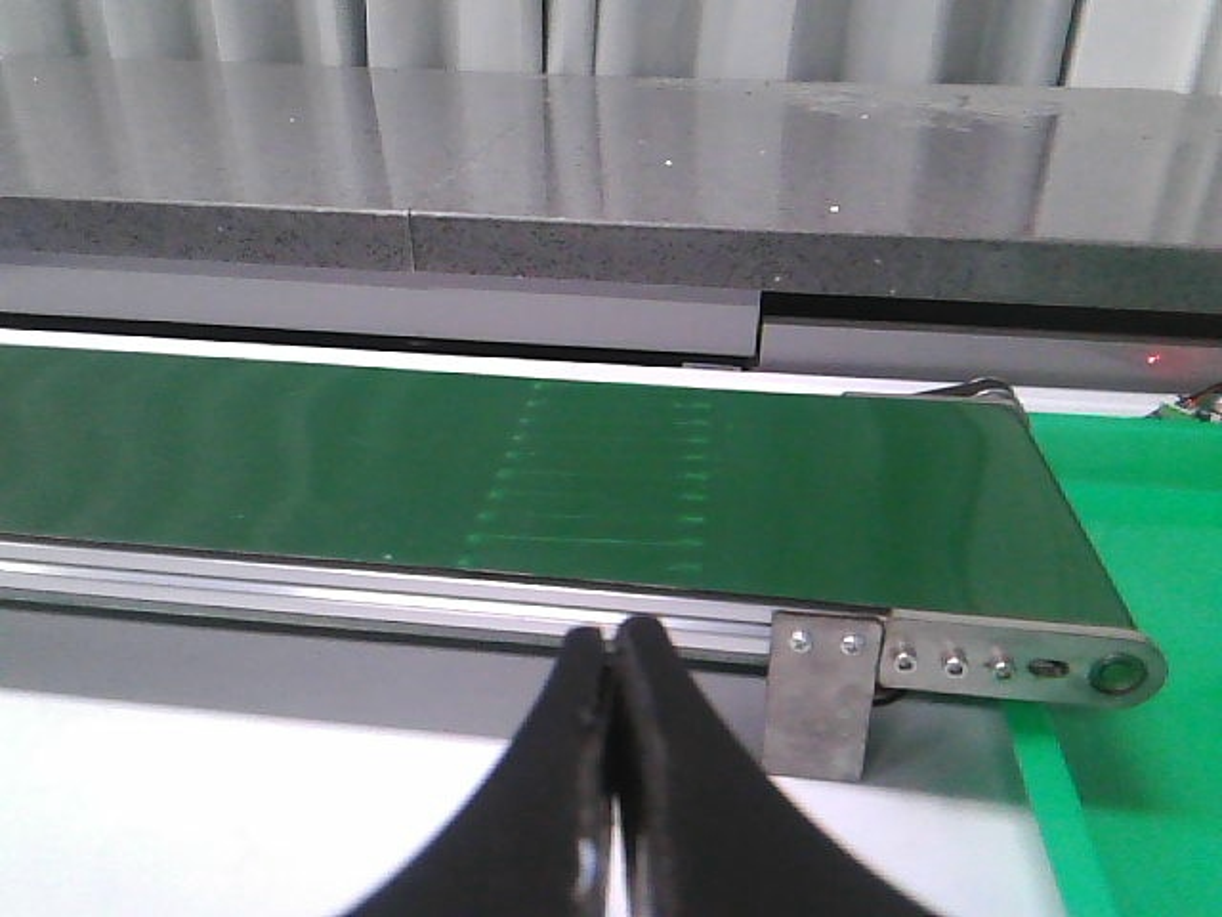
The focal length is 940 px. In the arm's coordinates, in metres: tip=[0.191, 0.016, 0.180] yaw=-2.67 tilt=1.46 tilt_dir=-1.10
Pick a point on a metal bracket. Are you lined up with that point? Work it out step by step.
Metal bracket: pixel (825, 694)
Going straight down, the gripper lands: below the picture
Gap right in the picture ≈ 0.071 m
Gap up in the picture ≈ 0.147 m
Picture right, in the arm's axes = (cos(yaw), sin(yaw)) = (cos(-2.67), sin(-2.67)) = (-0.891, -0.454)
Picture up, in the arm's axes = (-sin(yaw), cos(yaw)) = (0.454, -0.891)
Move = gap right × picture right + gap up × picture up = 0.071 × (-0.891, -0.454) + 0.147 × (0.454, -0.891) = (0.003, -0.163) m
Target = tip + move = (0.191, 0.016) + (0.003, -0.163) = (0.194, -0.147) m
Length of the move = √(0.003² + (-0.163)²) = 0.163 m
Lined up (within 0.02 m)? 0.163 ≥ 0.02, so no
